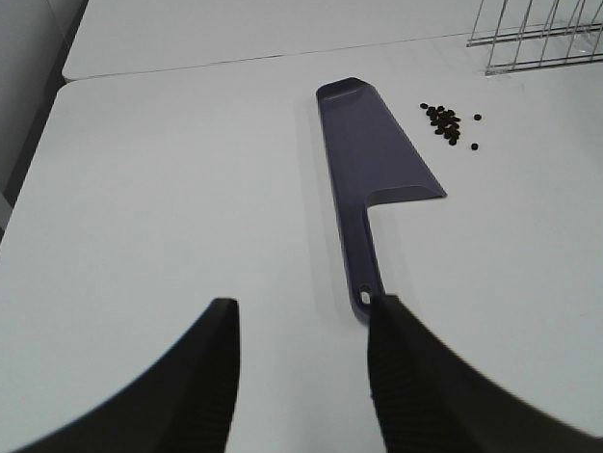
Q: 100 centimetres — is pixel (546,140) closer than that to the camera? Yes or no?
A: Yes.
Q: How far away from the viewer does pixel (277,441) sit?
A: 29.3 centimetres.
Q: what is distance of pixel (267,414) to the camera
A: 30.1 centimetres.
Q: Who is nearer to the camera, pixel (438,106) or pixel (344,308)?
A: Pixel (344,308).
Q: Answer this for the image: pixel (300,385) closer to the camera than pixel (528,27)? Yes or no?
A: Yes.
